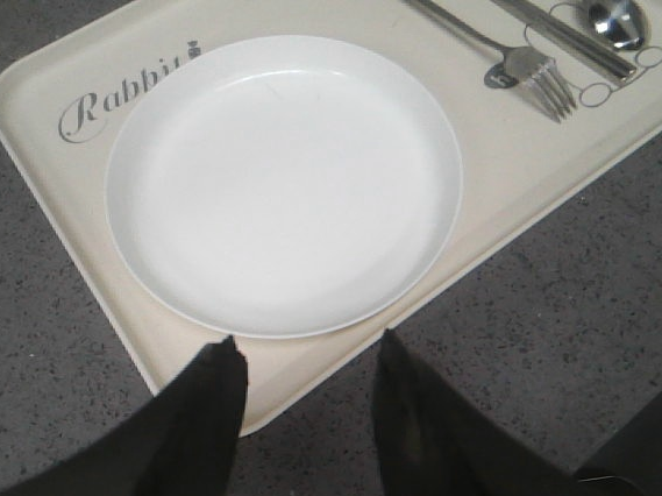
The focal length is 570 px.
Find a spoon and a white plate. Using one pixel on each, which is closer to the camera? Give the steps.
Spoon: at (617, 22), depth ≈ 35.2 cm
White plate: at (283, 179), depth ≈ 31.5 cm
Depths: 31.5 < 35.2
Closer to the camera: white plate
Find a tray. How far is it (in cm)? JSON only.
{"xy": [61, 104], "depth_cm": 34.9}
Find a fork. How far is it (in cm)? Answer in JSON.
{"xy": [524, 63], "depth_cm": 32.9}
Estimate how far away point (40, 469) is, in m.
0.258
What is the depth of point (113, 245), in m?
0.304
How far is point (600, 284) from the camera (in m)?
0.284
